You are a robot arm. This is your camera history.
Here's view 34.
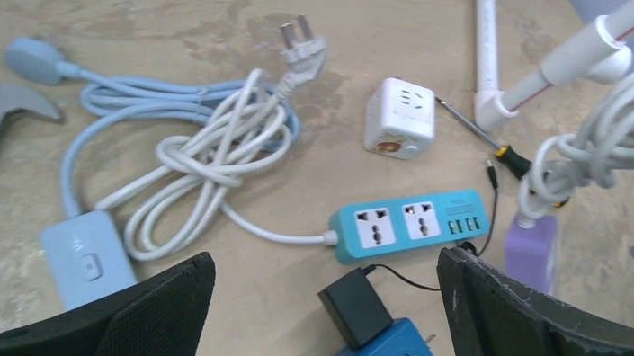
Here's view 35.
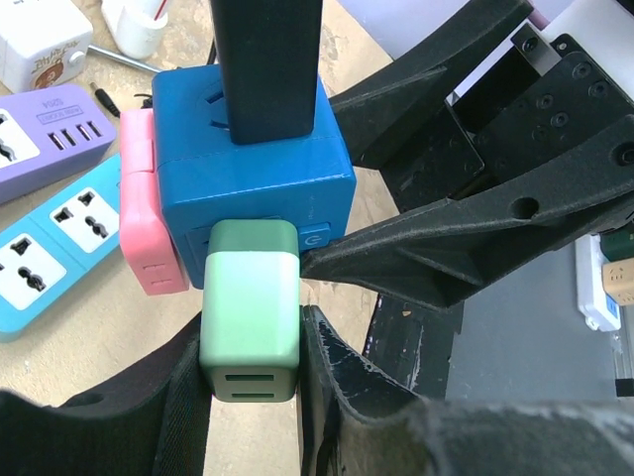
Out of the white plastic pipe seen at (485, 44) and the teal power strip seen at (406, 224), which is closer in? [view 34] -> Going with the teal power strip.
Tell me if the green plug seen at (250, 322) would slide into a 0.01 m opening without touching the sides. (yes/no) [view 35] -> no
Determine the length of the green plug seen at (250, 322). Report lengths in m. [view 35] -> I'd say 0.053 m.
